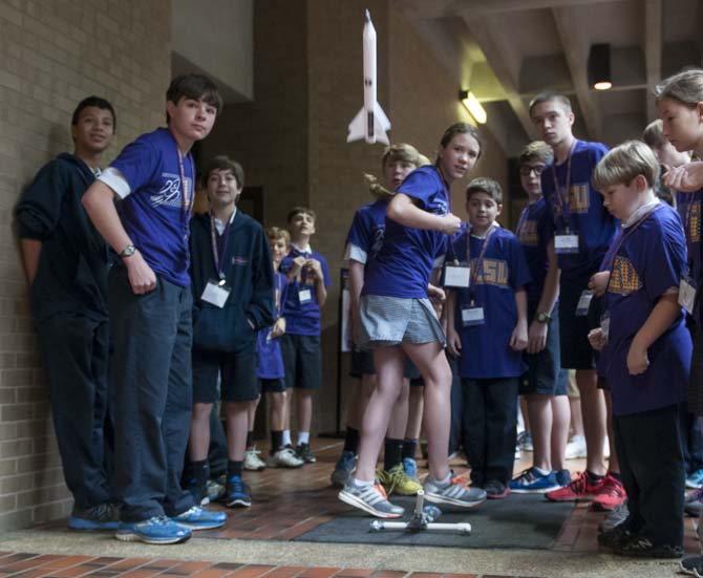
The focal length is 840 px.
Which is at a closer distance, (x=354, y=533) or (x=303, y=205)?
(x=354, y=533)

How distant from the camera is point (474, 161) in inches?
145

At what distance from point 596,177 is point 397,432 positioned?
6.10 ft

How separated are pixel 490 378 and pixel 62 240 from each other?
2.10 metres

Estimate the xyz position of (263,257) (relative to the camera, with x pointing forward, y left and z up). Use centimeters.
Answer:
(412, 43, 15)

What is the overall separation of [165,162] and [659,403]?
200 centimetres

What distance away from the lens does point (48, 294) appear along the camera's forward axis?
3.59 meters

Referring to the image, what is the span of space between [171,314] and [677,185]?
6.14ft

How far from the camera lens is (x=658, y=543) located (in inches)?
106

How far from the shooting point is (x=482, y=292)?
425cm

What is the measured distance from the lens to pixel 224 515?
347 centimetres

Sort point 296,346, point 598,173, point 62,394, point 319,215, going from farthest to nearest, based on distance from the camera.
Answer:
point 319,215 → point 296,346 → point 62,394 → point 598,173

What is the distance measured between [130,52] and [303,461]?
2.85 metres

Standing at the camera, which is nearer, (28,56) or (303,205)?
(28,56)

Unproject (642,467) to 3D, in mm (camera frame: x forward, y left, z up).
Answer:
(2719, -937, -574)

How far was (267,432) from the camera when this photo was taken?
772 cm

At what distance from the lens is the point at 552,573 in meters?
2.57

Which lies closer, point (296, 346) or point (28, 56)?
point (28, 56)

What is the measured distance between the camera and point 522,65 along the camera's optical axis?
1108 centimetres

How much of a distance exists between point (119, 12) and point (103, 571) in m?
2.88

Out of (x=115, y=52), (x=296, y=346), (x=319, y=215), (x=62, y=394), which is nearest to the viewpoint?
(x=62, y=394)

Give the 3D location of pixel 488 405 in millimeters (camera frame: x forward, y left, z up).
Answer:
(4176, -677, -576)

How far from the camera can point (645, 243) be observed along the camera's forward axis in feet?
9.16
